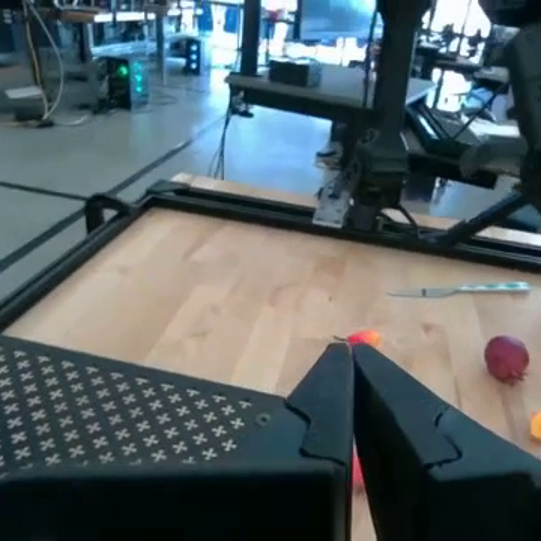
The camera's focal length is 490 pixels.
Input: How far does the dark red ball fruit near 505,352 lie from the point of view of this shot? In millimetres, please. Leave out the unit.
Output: 532
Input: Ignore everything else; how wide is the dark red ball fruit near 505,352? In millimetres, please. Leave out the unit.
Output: 46
